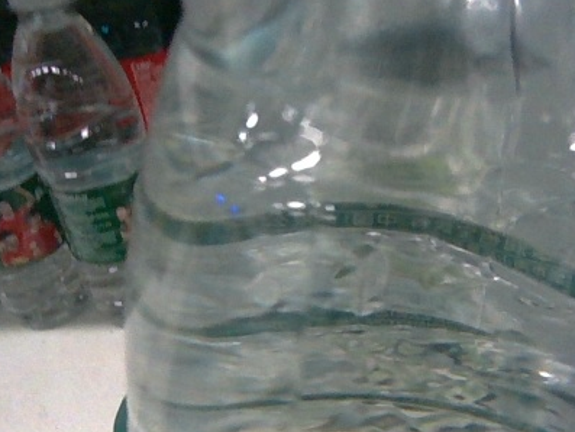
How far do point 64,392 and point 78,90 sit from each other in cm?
18.0

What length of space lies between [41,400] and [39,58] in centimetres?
19.8

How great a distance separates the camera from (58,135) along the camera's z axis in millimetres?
306

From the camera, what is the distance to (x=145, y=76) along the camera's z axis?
34.3cm

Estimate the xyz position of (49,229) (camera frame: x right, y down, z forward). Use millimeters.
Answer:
(-142, 9, 354)

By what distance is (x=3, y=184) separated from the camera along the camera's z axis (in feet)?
1.068

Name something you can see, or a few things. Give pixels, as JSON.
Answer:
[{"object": "clear ribbed water bottle", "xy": [427, 283]}]

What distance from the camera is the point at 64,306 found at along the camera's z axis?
1.259ft

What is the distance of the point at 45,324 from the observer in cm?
38.8

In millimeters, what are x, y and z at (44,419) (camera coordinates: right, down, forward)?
(-142, 119, 337)

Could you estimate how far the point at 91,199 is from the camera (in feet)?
1.055

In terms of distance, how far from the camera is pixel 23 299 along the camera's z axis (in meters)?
0.372

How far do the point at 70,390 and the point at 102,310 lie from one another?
0.180 ft

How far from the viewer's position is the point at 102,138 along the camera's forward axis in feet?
1.019

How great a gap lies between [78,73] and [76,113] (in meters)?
0.020
